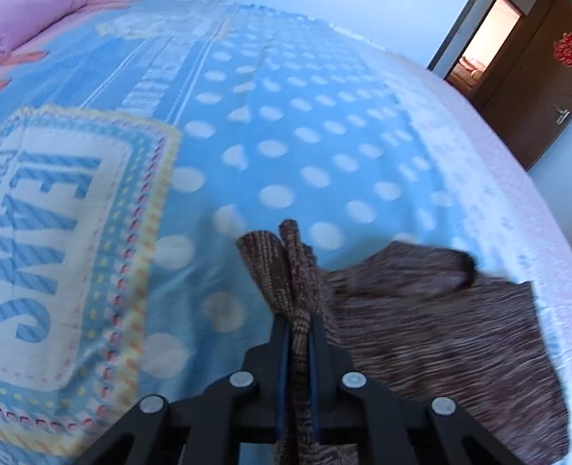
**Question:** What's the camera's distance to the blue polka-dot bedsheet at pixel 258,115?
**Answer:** 33.1 cm, roughly.

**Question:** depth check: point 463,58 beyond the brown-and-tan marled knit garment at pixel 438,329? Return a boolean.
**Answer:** true

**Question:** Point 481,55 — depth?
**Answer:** The depth is 306.7 cm.

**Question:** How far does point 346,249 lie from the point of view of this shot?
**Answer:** Somewhere near 25.1 cm.

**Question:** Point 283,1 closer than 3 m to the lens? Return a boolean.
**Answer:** true

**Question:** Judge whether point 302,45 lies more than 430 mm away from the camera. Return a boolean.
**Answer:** true

